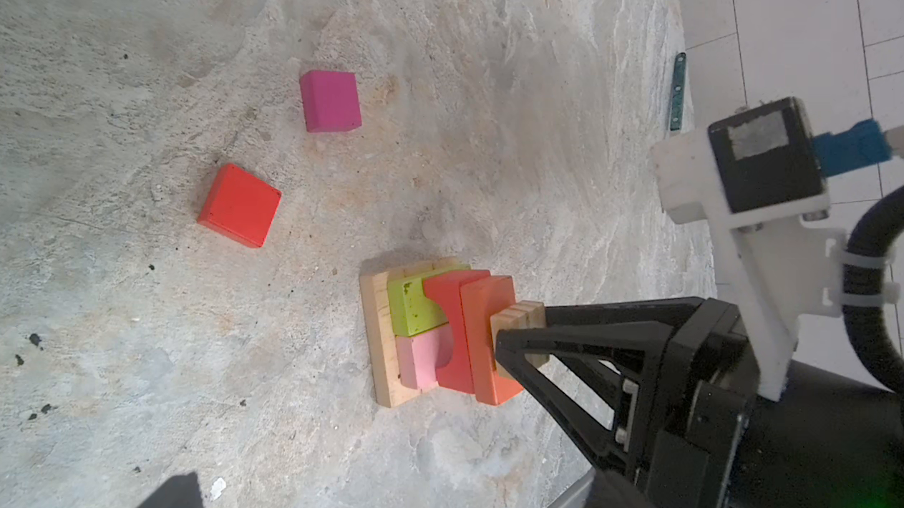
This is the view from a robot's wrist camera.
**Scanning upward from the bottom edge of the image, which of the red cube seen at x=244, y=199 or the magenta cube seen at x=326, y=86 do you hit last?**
The magenta cube

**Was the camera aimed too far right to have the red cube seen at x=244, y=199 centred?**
Yes

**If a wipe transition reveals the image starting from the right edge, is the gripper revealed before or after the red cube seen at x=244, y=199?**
Before

